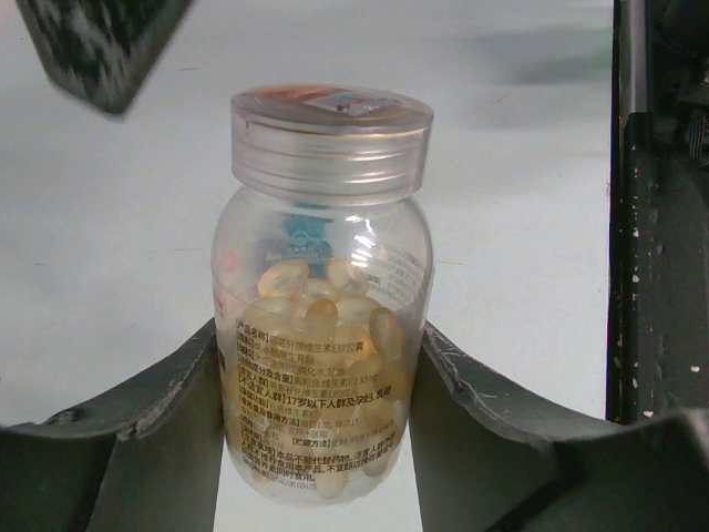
I'd like the distance from the camera to the surface at column 412, row 325. A rough figure will do. Don't use digits.
=> Eleven centimetres.
Would you say the surface at column 444, row 422 lies more than 6.4 centimetres from where the camera is? Yes or no?
=> Yes.
Depth of the surface at column 473, row 289 from the viewer? A rough figure will do. Don't use digits.
=> Thirty-three centimetres.
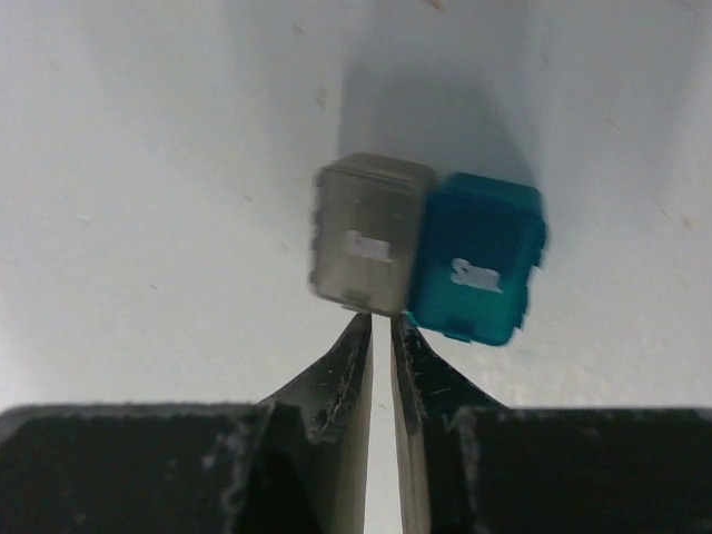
I'd like the distance from the camera to the surface at column 248, row 231. A rough figure will do. Don't use digits.
=> Sixteen centimetres.
Would you say the surface at column 129, row 82 lies more than 20 centimetres from where the camera is? Yes or no?
=> No.
Depth of the surface at column 171, row 145 from the viewer? A rough figure will do. Don't use digits.
=> Sixteen centimetres.
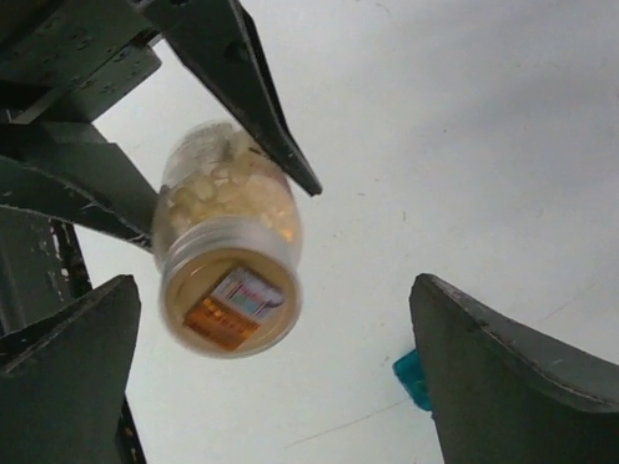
I'd like the distance from the camera to the surface at column 253, row 270. A rough figure will do. Don't use digits.
=> Fourteen centimetres.
Would you say the surface at column 209, row 212 lies more than 33 centimetres from where the camera is? Yes or no?
=> No.
Depth of the surface at column 109, row 197 from the viewer? A rough figure will do. Don't use digits.
=> Eighteen centimetres.
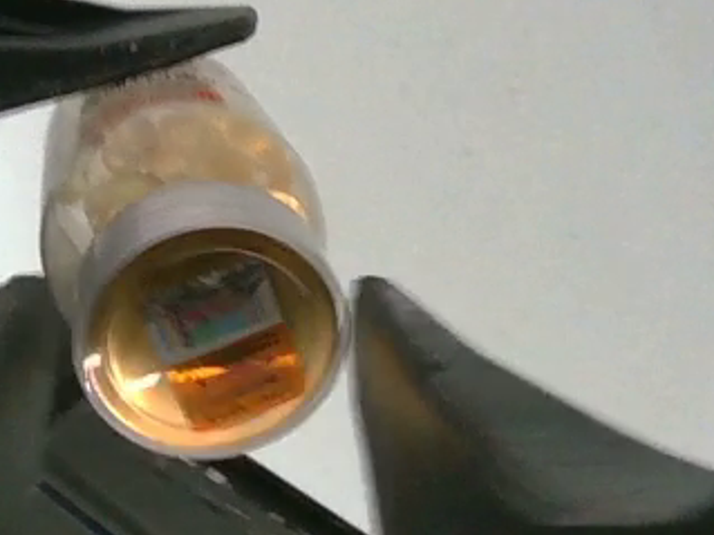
I'd like the distance from the camera to the surface at column 370, row 54. A rough figure will do. Don't use digits.
=> Thirty-nine centimetres.
Would you say the surface at column 289, row 484 lies more than 60 centimetres from where the camera is? Yes or no?
=> No.
Depth of the surface at column 455, row 413 from the viewer? A rough figure will do. Don't use digits.
=> Ten centimetres.
